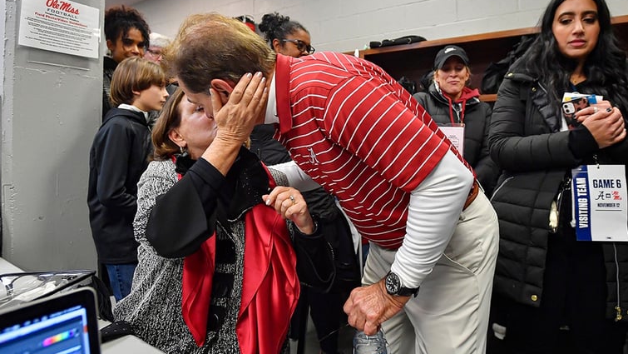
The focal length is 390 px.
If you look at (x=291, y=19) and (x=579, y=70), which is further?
(x=291, y=19)

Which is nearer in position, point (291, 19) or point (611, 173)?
point (611, 173)

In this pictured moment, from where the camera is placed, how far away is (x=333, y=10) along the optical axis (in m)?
3.61

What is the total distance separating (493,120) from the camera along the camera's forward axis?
1.49 metres

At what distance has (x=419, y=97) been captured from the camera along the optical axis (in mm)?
2444

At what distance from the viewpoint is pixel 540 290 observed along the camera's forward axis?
1302 millimetres

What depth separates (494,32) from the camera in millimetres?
2565

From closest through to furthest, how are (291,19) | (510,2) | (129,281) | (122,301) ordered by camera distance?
(122,301) < (129,281) < (510,2) < (291,19)

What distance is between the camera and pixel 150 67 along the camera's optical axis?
1.89m

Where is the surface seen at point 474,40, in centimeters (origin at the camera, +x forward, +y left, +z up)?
(260, -106, 90)

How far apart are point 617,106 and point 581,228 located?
43 centimetres

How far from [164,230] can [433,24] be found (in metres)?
2.89

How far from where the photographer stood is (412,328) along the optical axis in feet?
4.08

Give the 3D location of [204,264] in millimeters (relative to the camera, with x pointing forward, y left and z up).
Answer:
(989, 278, -220)

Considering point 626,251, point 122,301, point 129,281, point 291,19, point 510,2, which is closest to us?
point 122,301

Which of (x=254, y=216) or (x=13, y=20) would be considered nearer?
(x=254, y=216)

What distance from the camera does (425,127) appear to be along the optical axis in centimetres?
78

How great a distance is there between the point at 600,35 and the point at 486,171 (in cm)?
91

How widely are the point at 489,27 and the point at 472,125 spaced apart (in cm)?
107

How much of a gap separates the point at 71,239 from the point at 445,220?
1.62 meters

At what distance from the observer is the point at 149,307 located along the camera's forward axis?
3.23ft

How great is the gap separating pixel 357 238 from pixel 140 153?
3.82ft

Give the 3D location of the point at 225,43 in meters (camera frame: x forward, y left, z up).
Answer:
(0.83, 0.19, 0.28)
